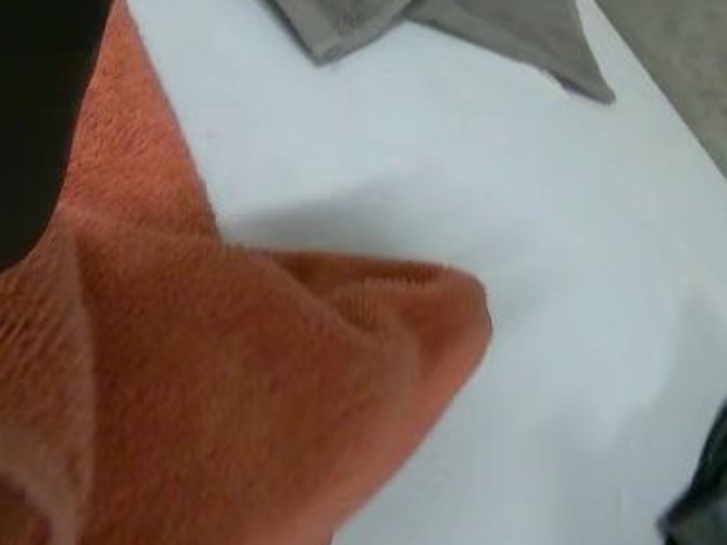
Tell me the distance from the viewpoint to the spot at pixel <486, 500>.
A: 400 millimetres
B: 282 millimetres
B
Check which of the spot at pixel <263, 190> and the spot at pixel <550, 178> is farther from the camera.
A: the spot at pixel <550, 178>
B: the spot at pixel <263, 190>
A
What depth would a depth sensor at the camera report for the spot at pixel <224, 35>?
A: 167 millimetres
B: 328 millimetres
B
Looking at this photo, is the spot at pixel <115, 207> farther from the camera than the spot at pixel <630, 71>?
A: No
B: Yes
A
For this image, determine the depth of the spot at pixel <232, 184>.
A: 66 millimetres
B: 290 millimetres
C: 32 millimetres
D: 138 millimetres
B
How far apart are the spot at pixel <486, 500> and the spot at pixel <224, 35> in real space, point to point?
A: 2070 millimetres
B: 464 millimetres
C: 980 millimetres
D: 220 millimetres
D
